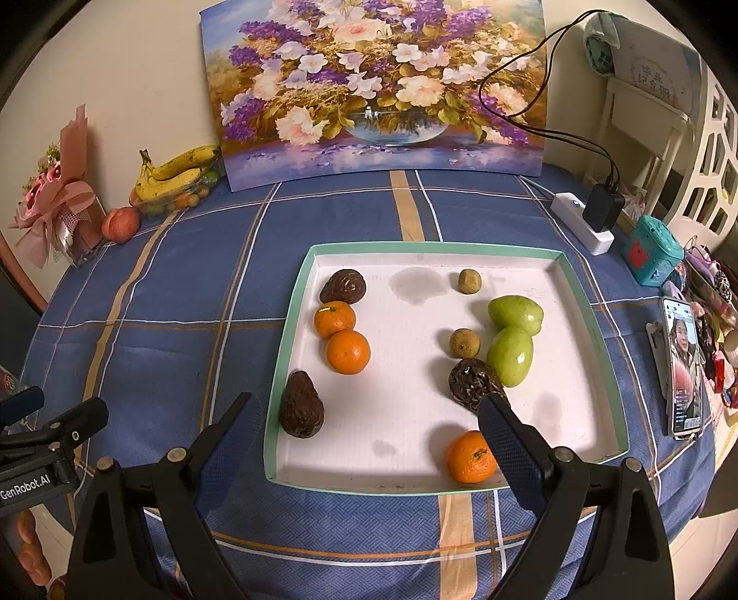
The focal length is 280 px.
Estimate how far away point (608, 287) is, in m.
0.266
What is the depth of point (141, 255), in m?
0.366
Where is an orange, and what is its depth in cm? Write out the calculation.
Position in the image: (347, 351)
Opposite edges: (348, 329), (348, 374)
Apparent span = 374 - 329 = 45 px
Actual span: about 3.5 cm
Depth = focal length * actual span / apparent span = 280 * 3.5 / 45 = 21.8 cm
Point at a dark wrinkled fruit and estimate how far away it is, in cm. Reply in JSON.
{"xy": [300, 411], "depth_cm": 18.8}
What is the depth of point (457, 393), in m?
0.196
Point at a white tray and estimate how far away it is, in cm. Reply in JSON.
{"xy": [393, 417], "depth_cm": 20.8}
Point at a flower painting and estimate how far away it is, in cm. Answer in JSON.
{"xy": [316, 86], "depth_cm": 32.7}
